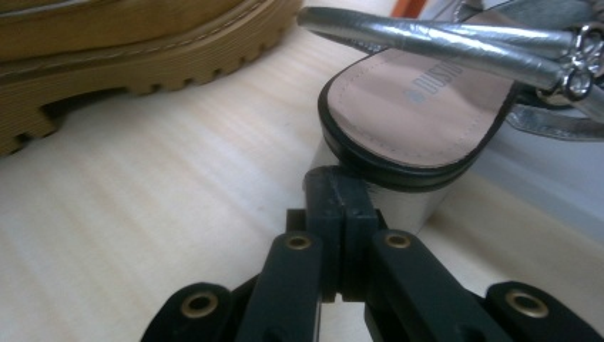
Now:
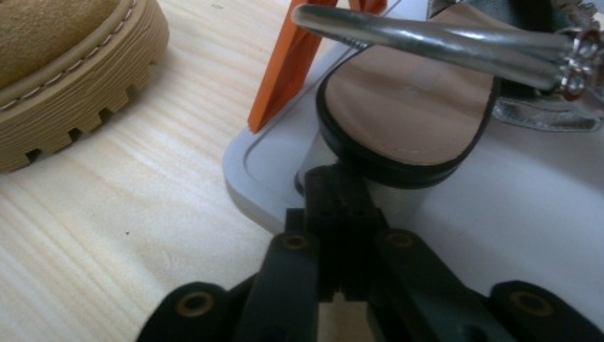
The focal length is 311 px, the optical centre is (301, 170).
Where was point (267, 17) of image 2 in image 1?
out of view
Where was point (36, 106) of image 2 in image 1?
[231, 34]
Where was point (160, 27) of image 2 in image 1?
out of view
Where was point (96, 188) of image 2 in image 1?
[263, 98]
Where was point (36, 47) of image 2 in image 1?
out of view
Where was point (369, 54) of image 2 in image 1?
moved
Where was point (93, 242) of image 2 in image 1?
[268, 129]
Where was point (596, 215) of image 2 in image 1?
out of view
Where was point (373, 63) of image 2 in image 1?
moved
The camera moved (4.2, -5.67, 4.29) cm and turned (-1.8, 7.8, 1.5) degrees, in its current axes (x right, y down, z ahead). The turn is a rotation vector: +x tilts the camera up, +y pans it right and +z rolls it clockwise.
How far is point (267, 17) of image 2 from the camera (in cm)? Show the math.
In image 1: out of view, so can't triangulate
Depth by eye ≈ 21.5 cm
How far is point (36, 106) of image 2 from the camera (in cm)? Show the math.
In image 1: (231, 34)
Lens distortion: small
With the camera's turn undone = (231, 34) rotated by (1.8, -7.8, -1.5) degrees = (179, 19)
Shift in x = 179 − 36 = 143 px
Pixels from centre = 179 − 301 = -122 px
Depth = (focal length × move right − pixels from centre × move ahead) / shift = (311 × 4.2 − (-122) × 4.29) / 143 = (1306.2 − (-523.38)) / 143 = 1829.58 / 143 = 12.8 cm
